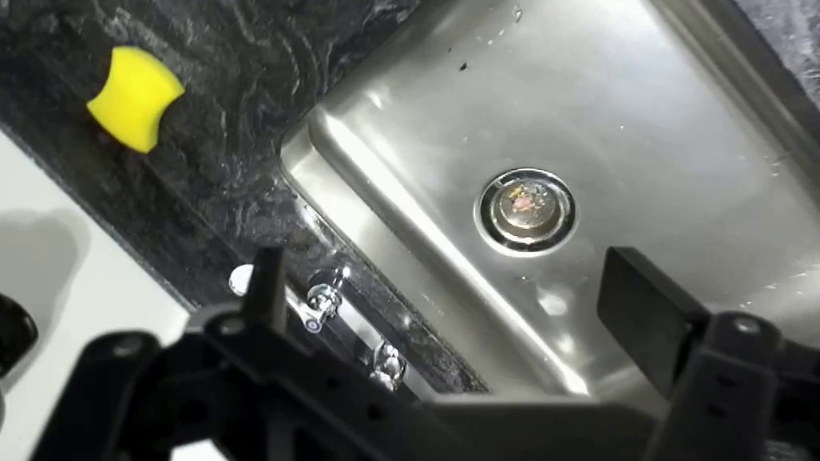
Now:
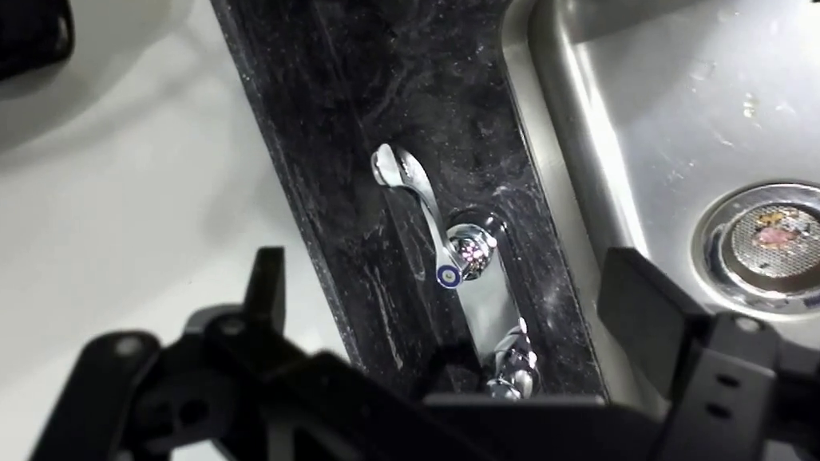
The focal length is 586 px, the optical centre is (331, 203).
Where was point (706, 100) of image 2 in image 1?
[437, 141]
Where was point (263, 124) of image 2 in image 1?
[162, 285]
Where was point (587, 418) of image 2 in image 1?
on the gripper
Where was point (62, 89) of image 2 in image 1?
hidden
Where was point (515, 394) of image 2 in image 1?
[396, 375]
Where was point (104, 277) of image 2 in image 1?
hidden
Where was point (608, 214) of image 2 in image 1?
[417, 231]
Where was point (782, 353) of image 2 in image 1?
on the gripper
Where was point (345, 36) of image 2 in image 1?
[196, 199]
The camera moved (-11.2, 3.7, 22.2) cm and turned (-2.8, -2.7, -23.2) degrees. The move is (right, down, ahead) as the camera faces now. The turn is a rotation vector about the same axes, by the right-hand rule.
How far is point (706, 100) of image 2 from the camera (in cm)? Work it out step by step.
Same point in image 1: (437, 141)
Lens distortion: small
With the camera's turn undone = (437, 141) rotated by (2.8, 2.7, 23.2) degrees = (488, 165)
Parallax in x = 488 − 706 = -218 px
Pixels from centre = 488 − 331 = 157 px
Depth = (focal length × move right − pixels from centre × move ahead) ÷ parallax = (586 × (-11.2) − 157 × 22.2) ÷ (-218) = (-6563.2 − 3485.4) ÷ (-218) = -10048.6 ÷ (-218) = 46.1 cm
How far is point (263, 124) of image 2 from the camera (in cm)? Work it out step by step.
Same point in image 1: (162, 285)
Lens distortion: small
With the camera's turn undone = (162, 285) rotated by (2.8, 2.7, 23.2) degrees = (179, 189)
Parallax in x = 179 − 263 = -84 px
Pixels from centre = 179 − 331 = -152 px
Depth = (focal length × move right − pixels from centre × move ahead) ÷ parallax = (586 × (-11.2) − (-152) × 22.2) ÷ (-84) = (-6563.2 − (-3374.4)) ÷ (-84) = -3188.8 ÷ (-84) = 38.0 cm
